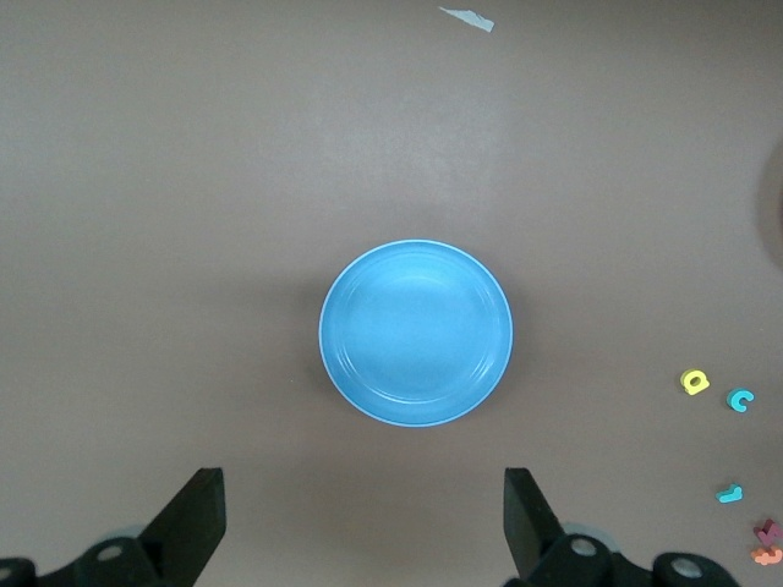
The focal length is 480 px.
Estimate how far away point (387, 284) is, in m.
0.498
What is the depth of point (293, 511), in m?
0.549
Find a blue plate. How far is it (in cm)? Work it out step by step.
Position in the image: (414, 333)
Endpoints: (319, 333), (512, 333)
Span in pixels = 512 − 319 = 193 px
True span ≈ 19.8 cm
Distance from the camera = focal length × true span ÷ span in pixels = 480 × 19.8 ÷ 193 = 49.2 cm
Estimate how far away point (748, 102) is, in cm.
46.1
